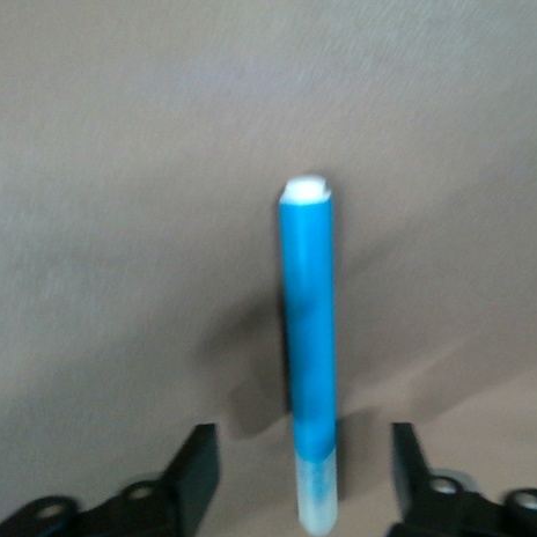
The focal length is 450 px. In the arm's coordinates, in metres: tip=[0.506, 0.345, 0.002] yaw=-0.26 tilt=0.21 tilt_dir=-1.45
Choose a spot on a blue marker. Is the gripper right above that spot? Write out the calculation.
Blue marker: pixel (306, 226)
Where the gripper would land: (304, 442)
Gap right in the image ≈ 0.003 m
Gap up in the image ≈ 0.082 m
Image right, in the arm's axes = (cos(yaw), sin(yaw)) = (cos(-0.26), sin(-0.26)) = (0.966, -0.257)
Image up, in the arm's axes = (-sin(yaw), cos(yaw)) = (0.257, 0.966)
Move = gap right × image right + gap up × image up = 0.003 × (0.966, -0.257) + 0.082 × (0.257, 0.966) = (0.024, 0.078) m
Target = tip + move = (0.506, 0.345) + (0.024, 0.078) = (0.530, 0.423) m
Distance to move = √(0.024² + 0.078²) = 0.082 m
Lined up (within 0.02 m)? 0.082 ≥ 0.02, so no
